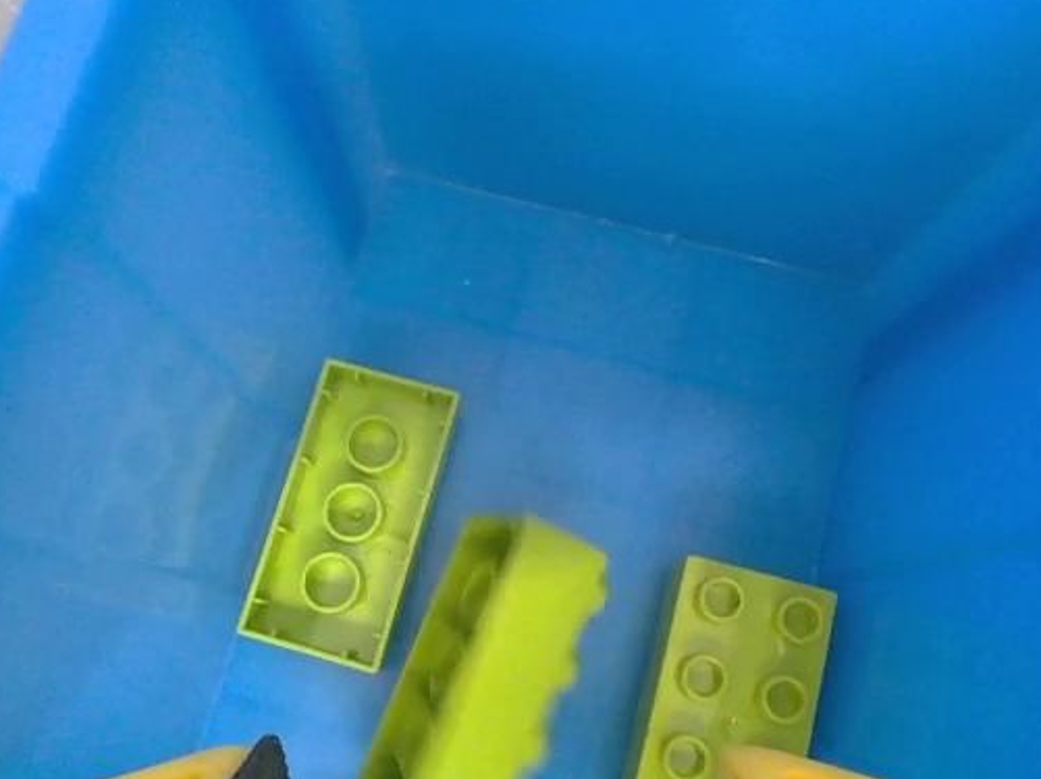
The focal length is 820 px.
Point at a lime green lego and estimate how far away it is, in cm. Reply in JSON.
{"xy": [327, 588], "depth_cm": 17.6}
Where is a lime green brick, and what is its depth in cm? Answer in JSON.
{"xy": [742, 655], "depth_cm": 16.5}
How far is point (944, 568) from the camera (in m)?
0.133
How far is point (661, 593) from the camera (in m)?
0.186
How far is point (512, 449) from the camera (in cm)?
19.3
